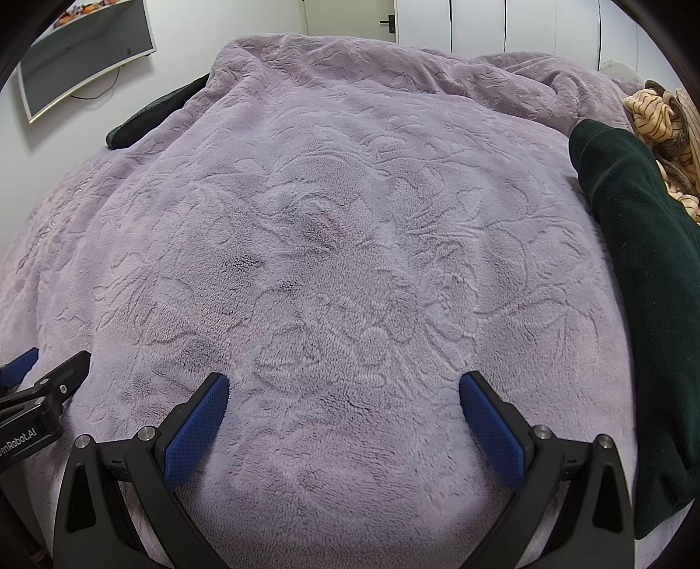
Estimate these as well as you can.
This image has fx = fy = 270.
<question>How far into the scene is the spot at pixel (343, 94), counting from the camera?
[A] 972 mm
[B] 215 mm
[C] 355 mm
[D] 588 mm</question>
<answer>[B]</answer>
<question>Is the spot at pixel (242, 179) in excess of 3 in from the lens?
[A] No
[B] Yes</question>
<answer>[B]</answer>
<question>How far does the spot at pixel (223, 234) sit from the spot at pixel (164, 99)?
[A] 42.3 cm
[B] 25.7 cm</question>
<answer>[A]</answer>
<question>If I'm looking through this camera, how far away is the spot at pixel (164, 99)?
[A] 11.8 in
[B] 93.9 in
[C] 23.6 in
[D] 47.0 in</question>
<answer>[A]</answer>
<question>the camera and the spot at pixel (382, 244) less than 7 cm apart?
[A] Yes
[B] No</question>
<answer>[B]</answer>
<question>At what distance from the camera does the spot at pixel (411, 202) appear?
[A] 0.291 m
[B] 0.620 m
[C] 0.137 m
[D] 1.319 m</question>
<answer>[C]</answer>
